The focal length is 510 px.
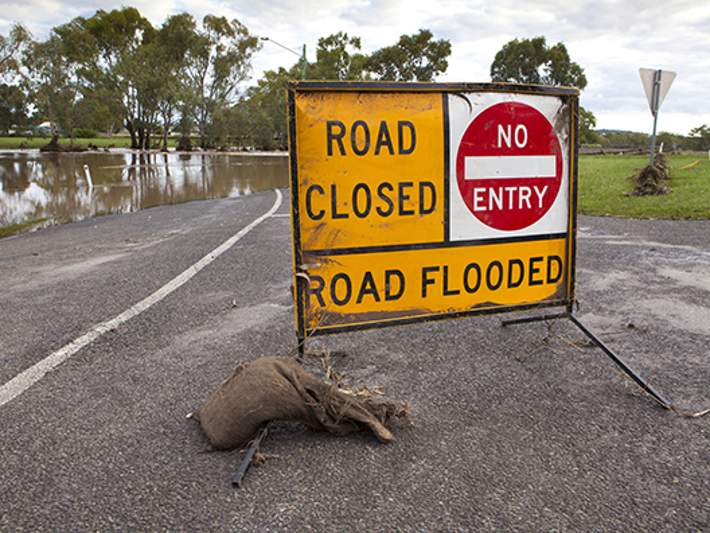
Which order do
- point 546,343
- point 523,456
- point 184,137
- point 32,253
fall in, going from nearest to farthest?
point 523,456
point 546,343
point 32,253
point 184,137

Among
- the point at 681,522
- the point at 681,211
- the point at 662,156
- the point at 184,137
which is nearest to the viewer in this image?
the point at 681,522

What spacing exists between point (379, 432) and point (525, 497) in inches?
28.7

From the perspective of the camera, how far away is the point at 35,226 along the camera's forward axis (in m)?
11.9

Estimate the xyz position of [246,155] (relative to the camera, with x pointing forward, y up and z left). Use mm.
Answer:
(53719, 11643, 11359)

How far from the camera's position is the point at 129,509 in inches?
81.4

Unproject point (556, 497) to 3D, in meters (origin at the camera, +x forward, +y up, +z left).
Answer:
(2.11, -0.95, -0.83)

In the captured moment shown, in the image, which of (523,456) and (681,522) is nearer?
(681,522)

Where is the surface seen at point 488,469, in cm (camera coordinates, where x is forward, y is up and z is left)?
(230, -91, -60)

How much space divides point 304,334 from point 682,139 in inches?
2340

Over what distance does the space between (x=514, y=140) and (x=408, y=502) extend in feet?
7.58

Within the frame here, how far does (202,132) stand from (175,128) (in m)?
4.93

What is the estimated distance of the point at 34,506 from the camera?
2.08 m

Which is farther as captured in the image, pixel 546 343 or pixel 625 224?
pixel 625 224

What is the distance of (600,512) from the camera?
2022mm

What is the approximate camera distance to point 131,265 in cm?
652

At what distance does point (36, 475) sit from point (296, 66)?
80.2m

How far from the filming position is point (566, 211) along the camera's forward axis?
136 inches

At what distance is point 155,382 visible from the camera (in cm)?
320

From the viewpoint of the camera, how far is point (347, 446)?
99.2 inches

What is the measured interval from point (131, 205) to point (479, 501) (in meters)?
15.4

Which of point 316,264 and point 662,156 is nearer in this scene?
point 316,264

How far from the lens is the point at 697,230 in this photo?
27.3ft
